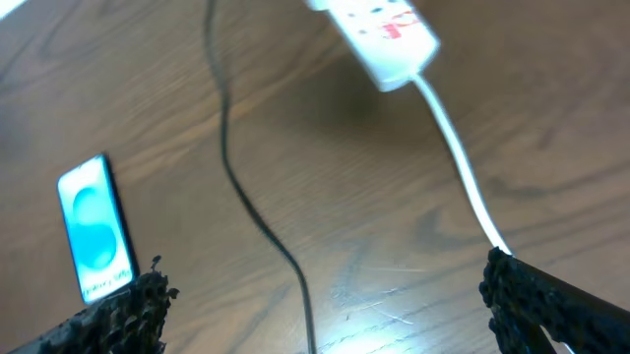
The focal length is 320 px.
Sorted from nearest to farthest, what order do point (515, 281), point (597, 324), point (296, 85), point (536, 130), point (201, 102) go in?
point (597, 324), point (515, 281), point (536, 130), point (296, 85), point (201, 102)

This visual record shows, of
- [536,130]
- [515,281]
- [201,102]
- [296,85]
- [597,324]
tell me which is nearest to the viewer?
[597,324]

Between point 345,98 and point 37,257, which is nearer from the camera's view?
point 345,98

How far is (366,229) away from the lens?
300mm

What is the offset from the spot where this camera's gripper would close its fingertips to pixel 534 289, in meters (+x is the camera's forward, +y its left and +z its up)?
(-0.023, -0.051, 0.009)

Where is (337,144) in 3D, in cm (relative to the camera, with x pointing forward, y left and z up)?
(31.9, -2.5, 3.2)

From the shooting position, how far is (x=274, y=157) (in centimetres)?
33.2

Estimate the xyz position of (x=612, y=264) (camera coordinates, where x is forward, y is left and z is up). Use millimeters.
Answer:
(252, -239, -70)

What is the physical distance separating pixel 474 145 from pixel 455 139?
0.018m

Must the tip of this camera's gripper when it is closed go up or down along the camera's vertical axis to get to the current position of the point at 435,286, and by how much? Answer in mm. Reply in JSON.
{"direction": "down", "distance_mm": 63}

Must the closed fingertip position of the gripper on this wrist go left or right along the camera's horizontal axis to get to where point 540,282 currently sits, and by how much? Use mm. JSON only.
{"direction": "right", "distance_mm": 52}

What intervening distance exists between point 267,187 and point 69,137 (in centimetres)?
27.8

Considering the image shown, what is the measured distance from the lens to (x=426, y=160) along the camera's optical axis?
297 millimetres

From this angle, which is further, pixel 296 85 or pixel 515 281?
pixel 296 85

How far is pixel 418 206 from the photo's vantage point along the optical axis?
0.959 ft

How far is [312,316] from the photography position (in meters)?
0.300

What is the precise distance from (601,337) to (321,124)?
28.5cm

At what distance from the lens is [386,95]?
12.38 inches

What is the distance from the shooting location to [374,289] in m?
0.291

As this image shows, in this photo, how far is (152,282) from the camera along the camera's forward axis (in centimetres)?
9.2

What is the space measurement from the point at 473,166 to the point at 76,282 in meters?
0.445

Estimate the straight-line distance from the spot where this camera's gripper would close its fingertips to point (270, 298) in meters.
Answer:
0.236

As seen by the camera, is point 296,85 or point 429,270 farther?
point 296,85

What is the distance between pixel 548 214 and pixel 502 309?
9.52 inches

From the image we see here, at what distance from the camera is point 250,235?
32.5 cm

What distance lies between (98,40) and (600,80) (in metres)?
0.555

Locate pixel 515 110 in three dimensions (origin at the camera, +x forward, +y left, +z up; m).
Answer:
(0.285, -0.183, 0.059)
